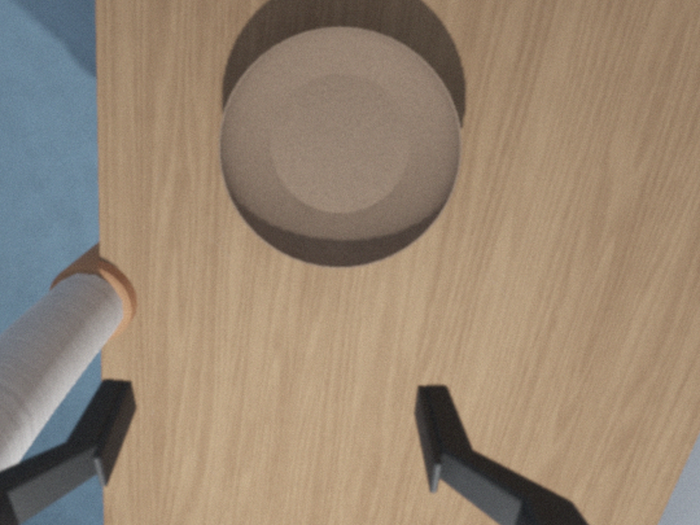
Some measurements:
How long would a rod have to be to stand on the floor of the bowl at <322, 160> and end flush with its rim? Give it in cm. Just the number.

5

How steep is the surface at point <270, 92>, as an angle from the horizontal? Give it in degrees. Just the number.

40

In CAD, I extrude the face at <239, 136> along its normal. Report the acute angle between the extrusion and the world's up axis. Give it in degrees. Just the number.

51

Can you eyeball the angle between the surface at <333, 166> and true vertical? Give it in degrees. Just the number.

90

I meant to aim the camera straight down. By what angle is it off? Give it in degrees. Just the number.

22

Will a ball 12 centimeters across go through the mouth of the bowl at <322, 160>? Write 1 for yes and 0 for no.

1

